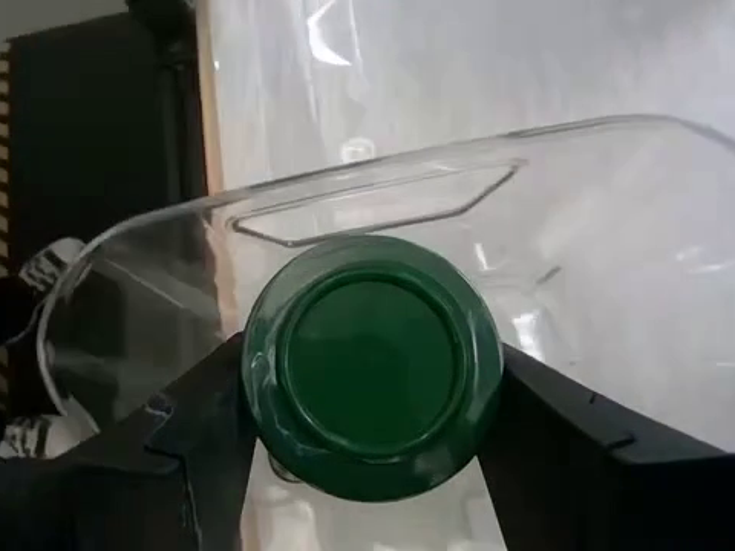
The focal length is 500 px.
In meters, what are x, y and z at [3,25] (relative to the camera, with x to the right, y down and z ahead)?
(-0.998, -0.689, 1.279)

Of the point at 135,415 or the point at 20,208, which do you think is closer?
the point at 135,415

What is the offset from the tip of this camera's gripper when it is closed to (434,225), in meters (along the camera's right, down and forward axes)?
(0.029, -0.041, 0.121)

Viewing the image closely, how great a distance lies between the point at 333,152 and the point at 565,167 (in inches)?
4.20

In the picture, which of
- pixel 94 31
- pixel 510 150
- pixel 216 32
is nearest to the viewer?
pixel 510 150

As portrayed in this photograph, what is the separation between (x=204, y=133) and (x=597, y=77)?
0.19 meters

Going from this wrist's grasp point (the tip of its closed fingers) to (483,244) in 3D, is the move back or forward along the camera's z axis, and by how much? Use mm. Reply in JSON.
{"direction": "forward", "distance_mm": 118}

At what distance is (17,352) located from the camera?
106.3 cm

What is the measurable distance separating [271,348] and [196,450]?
29 mm

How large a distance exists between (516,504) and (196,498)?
2.13 inches

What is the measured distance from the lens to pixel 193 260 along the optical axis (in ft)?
0.76

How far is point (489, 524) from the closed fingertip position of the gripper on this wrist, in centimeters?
13.1

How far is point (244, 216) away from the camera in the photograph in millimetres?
235

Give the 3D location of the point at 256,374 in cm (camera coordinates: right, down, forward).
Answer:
(-1.9, 1.7, 8.5)

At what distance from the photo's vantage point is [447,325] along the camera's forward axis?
87 mm

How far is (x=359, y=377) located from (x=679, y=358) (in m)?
0.18

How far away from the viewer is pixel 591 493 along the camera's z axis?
0.07 m

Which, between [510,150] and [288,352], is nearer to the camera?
[288,352]

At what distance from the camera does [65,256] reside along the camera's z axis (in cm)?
105.1

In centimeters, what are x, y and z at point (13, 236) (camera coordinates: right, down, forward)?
(-84.9, -9.4, 112.2)

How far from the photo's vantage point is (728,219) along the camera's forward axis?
227mm

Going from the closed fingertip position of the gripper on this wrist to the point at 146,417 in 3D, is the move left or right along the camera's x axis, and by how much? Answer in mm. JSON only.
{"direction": "left", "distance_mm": 30}

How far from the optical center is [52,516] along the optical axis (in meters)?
0.03

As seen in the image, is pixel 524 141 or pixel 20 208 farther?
pixel 20 208

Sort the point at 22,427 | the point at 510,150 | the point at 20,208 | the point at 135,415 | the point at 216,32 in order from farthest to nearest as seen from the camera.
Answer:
the point at 20,208 > the point at 22,427 > the point at 216,32 > the point at 510,150 > the point at 135,415

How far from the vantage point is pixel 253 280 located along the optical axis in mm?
228

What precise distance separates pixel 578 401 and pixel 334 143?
190 mm
